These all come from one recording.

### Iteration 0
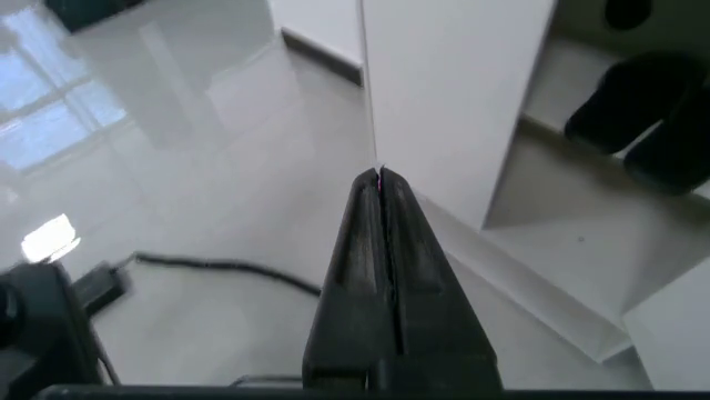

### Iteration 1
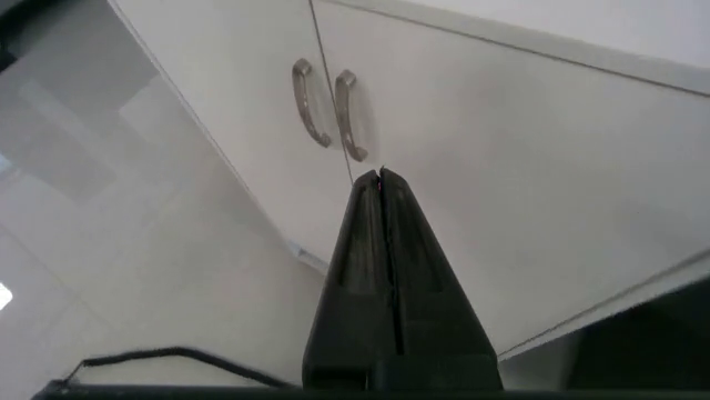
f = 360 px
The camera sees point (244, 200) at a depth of 94.7 centimetres.
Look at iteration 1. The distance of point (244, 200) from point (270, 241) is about 13.5 centimetres.
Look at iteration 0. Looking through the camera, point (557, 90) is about 46.2 centimetres away.
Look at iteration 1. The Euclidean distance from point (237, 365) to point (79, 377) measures 32.8 centimetres.
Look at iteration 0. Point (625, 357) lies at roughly 54.8 centimetres from the camera.
